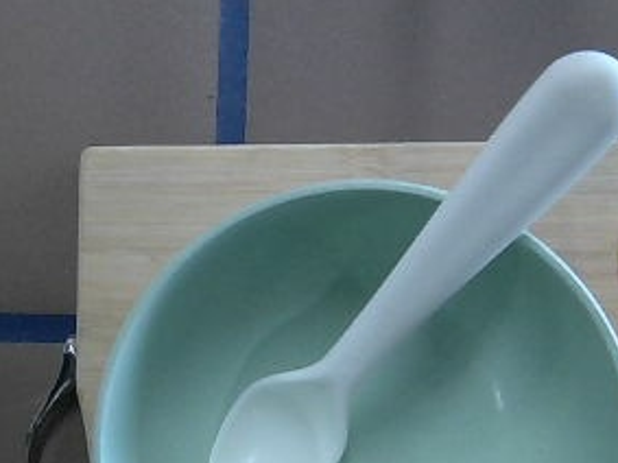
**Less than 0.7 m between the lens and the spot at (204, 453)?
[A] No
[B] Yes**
B

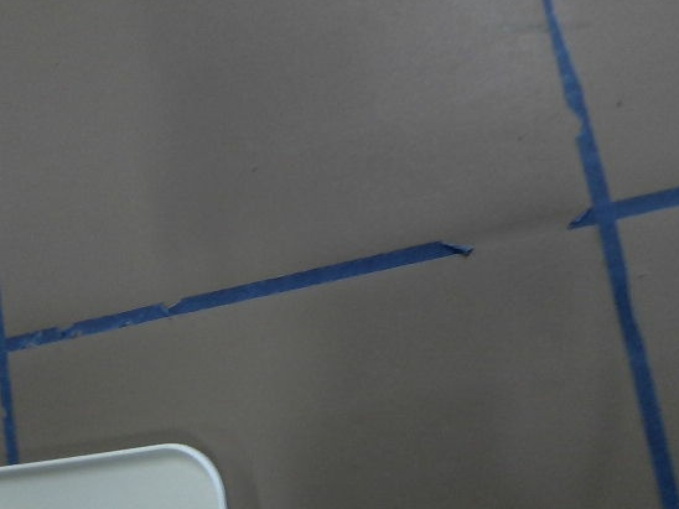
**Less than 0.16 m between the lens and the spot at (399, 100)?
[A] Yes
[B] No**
B

